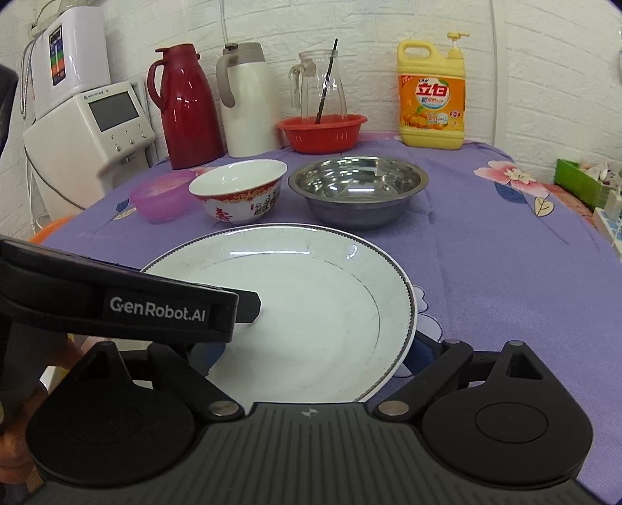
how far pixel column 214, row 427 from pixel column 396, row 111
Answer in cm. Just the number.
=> 71.5
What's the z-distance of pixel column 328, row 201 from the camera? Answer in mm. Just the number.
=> 250
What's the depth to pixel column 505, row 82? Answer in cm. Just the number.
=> 49.6
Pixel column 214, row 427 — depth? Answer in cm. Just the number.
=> 4.9
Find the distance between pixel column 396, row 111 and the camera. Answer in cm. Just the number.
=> 61.5
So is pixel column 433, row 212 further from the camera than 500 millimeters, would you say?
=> No
